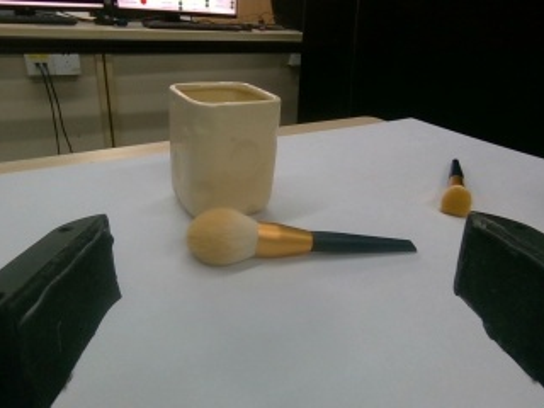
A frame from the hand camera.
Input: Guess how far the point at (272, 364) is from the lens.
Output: It's roughly 0.208 m from the lens.
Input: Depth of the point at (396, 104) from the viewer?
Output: Close to 1.415 m.
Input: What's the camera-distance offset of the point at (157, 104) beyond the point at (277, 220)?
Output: Estimated 1.195 m.
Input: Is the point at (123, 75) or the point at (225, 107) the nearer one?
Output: The point at (225, 107) is closer to the camera.
